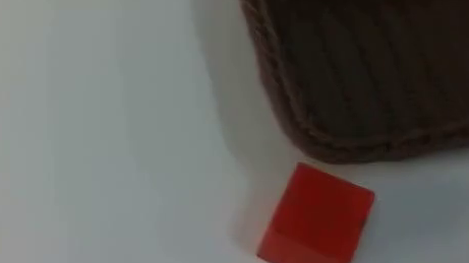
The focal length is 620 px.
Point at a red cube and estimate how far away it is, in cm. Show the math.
Position in the image: (315, 224)
Edges: (276, 207), (358, 244)
Apparent size = sqrt((358 - 276)^2 + (244 - 207)^2) = 90 px
Physical size ≈ 4.9 cm
Distance = focal length * physical size / apparent size = 620 * 4.9 / 90 = 33.8 cm
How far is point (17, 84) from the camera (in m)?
0.44
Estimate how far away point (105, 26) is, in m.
0.47
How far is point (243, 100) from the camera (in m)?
0.45
